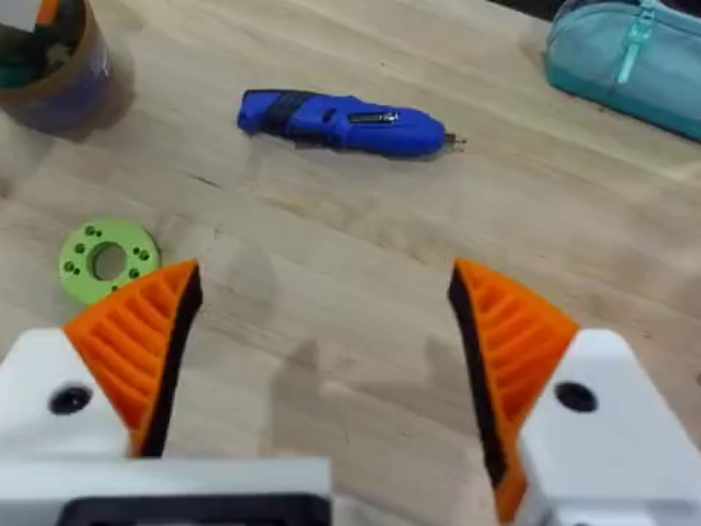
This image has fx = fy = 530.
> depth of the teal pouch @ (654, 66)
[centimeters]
55.0 centimeters
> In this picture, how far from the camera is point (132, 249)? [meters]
0.495 meters
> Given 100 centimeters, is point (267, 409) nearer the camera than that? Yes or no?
yes
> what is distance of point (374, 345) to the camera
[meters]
0.522 meters
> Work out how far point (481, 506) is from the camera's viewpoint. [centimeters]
50.0 centimeters
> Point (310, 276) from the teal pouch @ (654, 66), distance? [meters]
0.400 meters
